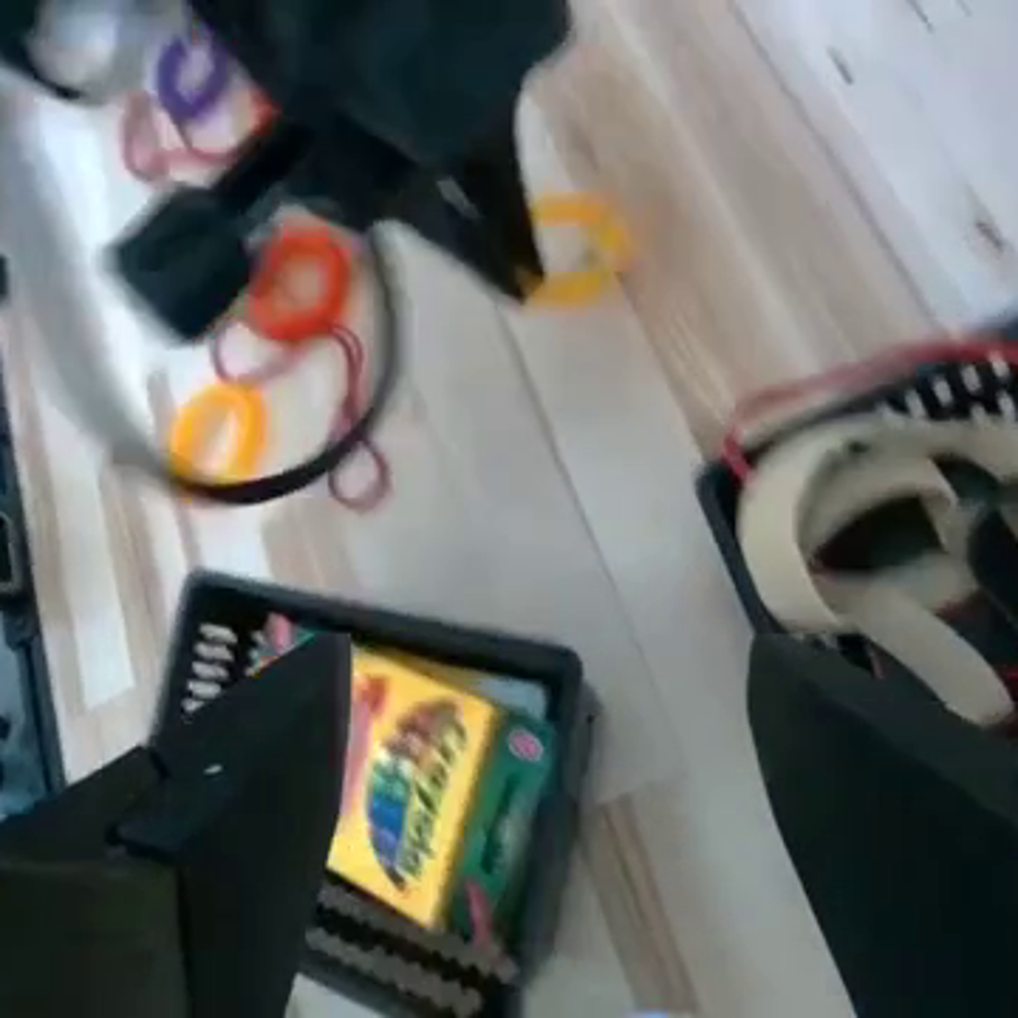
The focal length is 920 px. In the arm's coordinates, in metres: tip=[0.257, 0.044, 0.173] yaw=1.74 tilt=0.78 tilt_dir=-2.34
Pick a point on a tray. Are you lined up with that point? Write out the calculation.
Tray: at (360, 931)
Going straight down, the gripper lands at: (823, 712)
Offset right in the picture ≈ -0.139 m
Offset up in the picture ≈ -0.067 m
Picture right, in the arm's axes = (cos(yaw), sin(yaw)) = (cos(1.74), sin(1.74)) = (-0.168, 0.986)
Picture up, in the arm's axes = (-sin(yaw), cos(yaw)) = (-0.986, -0.168)
Move = offset right * picture right + offset up * picture up = -0.139 * (-0.168, 0.986) + (-0.067) * (-0.986, -0.168) = (0.089, -0.126) m
Goal = tip + move = (0.257, 0.044) + (0.089, -0.126) = (0.346, -0.082) m
Length of the move = sqrt(0.089^2 + (-0.126)^2) = 0.154 m
Lined up (within 0.02 m)? 0.154 >= 0.02, so no
